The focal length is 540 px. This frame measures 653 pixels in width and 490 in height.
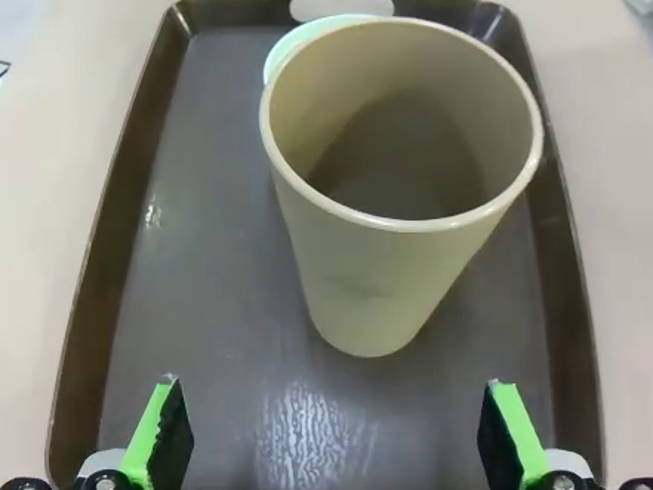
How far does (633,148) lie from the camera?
0.359m

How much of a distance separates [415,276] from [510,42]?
29.9 centimetres

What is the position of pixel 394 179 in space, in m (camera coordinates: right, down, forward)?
(0.032, -0.031, 0.253)

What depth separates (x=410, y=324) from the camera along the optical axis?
9.33 inches

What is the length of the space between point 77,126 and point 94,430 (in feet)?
0.761

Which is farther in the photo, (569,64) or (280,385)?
(569,64)

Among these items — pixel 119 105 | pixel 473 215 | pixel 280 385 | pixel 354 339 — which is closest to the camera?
pixel 473 215

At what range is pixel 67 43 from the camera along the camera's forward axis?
0.424 metres

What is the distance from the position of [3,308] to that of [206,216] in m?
0.150

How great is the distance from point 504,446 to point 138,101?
0.323 meters

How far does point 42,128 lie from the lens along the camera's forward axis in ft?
1.235

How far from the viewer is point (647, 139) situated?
1.195 feet

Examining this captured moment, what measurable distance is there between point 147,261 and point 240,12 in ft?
0.752

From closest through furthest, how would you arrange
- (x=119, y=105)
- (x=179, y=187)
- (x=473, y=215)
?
1. (x=473, y=215)
2. (x=179, y=187)
3. (x=119, y=105)

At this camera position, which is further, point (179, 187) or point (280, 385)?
point (179, 187)

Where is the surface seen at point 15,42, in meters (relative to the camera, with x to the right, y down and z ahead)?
(-1.229, -0.803, 1.765)

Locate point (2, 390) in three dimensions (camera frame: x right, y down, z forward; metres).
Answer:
(-0.199, 0.089, 0.279)

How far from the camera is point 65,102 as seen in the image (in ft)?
1.271

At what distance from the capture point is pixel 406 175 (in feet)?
0.814

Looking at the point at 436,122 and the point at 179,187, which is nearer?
the point at 436,122

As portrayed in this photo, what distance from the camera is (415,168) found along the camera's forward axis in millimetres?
242

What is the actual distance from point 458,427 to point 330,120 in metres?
0.170

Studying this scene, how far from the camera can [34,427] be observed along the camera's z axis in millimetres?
270
